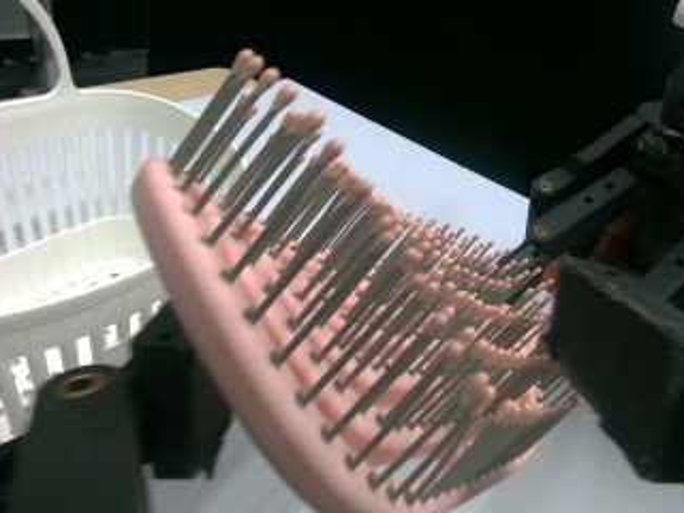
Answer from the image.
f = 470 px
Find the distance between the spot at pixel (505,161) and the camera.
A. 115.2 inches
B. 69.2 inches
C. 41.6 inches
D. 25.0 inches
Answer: C. 41.6 inches
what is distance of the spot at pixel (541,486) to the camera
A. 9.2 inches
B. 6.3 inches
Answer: A. 9.2 inches
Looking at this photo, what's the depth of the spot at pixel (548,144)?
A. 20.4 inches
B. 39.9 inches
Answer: B. 39.9 inches
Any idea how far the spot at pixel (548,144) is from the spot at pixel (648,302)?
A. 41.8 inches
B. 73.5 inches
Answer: A. 41.8 inches
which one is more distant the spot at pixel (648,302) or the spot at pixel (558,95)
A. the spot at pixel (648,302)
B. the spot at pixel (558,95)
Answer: B. the spot at pixel (558,95)
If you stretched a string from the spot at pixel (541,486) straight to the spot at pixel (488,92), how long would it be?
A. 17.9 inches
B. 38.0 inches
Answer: B. 38.0 inches
